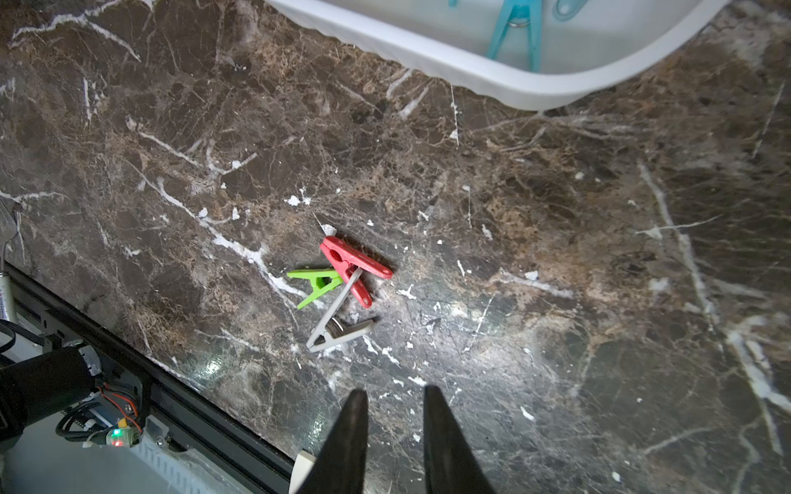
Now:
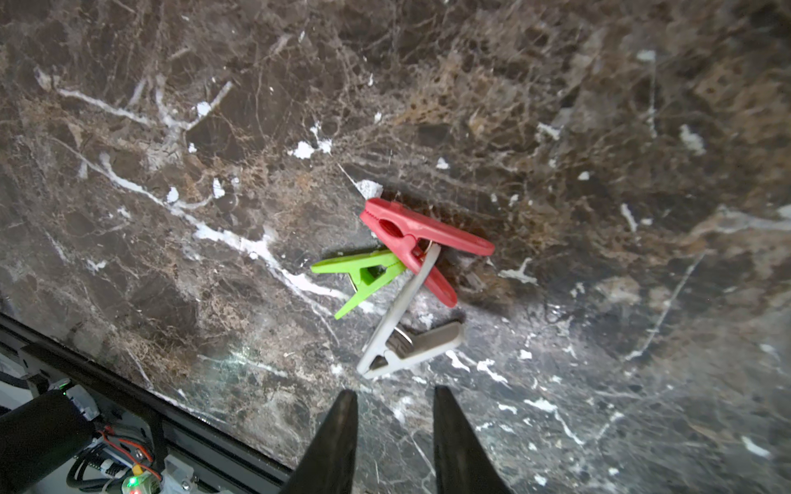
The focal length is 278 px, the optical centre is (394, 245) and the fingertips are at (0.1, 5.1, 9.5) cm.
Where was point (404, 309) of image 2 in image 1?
[337, 307]
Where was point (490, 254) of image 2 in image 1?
[392, 279]
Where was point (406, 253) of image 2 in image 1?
[343, 272]
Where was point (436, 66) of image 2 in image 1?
[370, 171]
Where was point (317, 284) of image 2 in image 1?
[289, 285]
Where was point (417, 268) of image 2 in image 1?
[347, 281]
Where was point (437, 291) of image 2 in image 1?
[358, 297]
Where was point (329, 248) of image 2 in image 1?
[300, 263]
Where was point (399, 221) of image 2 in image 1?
[341, 252]
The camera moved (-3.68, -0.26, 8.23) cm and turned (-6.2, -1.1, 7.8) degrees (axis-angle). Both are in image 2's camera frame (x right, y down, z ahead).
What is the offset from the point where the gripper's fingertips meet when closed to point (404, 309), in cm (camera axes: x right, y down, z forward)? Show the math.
In image 1: (337, 307)
Lens distortion: small
Corrected for the turn = (337, 307) rotated by (6.2, 1.1, -7.8) degrees = (350, 283)
Disparity in x = 350 − 404 = -54 px
Pixels from centre = 350 − 394 = -44 px
Depth = (focal length × move right − pixels from centre × move ahead) / disparity = (278 × (-3.68) − (-44) × 8.23) / (-54) = (-1023.04 − (-362.12)) / (-54) = -660.92 / (-54) = 12.2 cm
Right of the camera ≈ 0.4 cm
Down from the camera ≈ 2.6 cm
From the fingertips = (right, down, depth) − fingertips = (0.4, 2.6, 12.2) − (0.1, 5.1, 9.5) = (0.3, -2.5, 2.7) cm
Is that point where the fingertips would close? no
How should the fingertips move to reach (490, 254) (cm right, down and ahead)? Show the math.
In image 1: (392, 279)
Lens distortion: small
Corrected for the turn = (392, 279) rotated by (6.2, 1.1, -7.8) degrees = (400, 248)
Disparity in x = 400 − 490 = -90 px
Pixels from centre = 400 − 394 = 6 px
Depth = (focal length × move right − pixels from centre × move ahead) / disparity = (278 × (-3.68) − 6 × 8.23) / (-90) = (-1023.04 − 49.38) / (-90) = -1072.42 / (-90) = 11.9 cm
Right of the camera = (x − centre x) × depth / focal length = (490 − 394) × 11.9 / 278 = 4.1 cm
Down from the camera = (y − centre y) × depth / focal length = (254 − 245) × 11.9 / 278 = 0.4 cm
From the fingertips = (right, down, depth) − fingertips = (4.1, 0.4, 11.9) − (0.1, 5.1, 9.5) = (4.0, -4.7, 2.4) cm
Is that point where the fingertips would close? no
